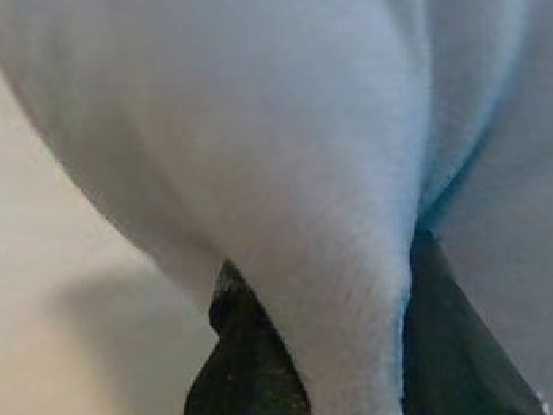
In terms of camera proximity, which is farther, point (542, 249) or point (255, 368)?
point (542, 249)

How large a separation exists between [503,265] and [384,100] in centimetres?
3.8

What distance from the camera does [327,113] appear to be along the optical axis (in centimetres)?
6.9

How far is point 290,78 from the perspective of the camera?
7.1 centimetres

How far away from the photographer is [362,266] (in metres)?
0.062

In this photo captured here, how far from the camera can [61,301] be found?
39.7 cm

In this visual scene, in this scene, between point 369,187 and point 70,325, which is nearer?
point 369,187

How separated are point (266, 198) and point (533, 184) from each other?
5.4 centimetres

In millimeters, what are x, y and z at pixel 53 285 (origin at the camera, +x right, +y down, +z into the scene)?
(-140, 50, 408)

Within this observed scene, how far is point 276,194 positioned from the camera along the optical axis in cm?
6.6

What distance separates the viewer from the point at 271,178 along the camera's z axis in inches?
2.62

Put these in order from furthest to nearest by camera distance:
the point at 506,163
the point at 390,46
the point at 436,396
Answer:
the point at 506,163
the point at 390,46
the point at 436,396

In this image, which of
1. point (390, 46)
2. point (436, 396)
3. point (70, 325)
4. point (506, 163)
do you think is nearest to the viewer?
point (436, 396)

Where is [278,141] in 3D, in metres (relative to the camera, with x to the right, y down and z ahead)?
(0.000, -0.007, 0.067)

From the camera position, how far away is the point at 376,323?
0.199ft

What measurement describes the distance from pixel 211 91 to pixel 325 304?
2.8 centimetres

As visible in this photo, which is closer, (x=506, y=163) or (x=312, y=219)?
(x=312, y=219)

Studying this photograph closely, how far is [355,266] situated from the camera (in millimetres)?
62

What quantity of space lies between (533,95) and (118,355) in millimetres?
304

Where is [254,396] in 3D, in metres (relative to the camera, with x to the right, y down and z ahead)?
(-0.002, 0.018, 0.061)

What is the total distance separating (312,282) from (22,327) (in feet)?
1.175

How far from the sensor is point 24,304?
1.300ft
